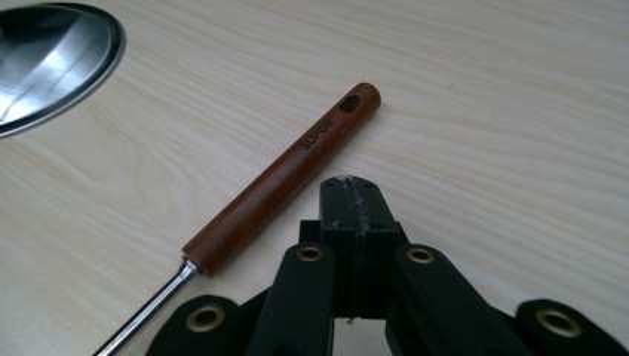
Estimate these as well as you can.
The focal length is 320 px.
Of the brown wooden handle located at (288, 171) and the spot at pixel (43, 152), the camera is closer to the brown wooden handle located at (288, 171).
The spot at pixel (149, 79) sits 0.207 m from the camera.
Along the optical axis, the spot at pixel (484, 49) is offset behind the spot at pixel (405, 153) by 0.043 m.
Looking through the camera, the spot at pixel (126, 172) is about 0.167 m away.
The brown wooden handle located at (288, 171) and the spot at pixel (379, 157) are 0.049 m apart.
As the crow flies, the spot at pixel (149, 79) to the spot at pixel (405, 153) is 0.167 m.
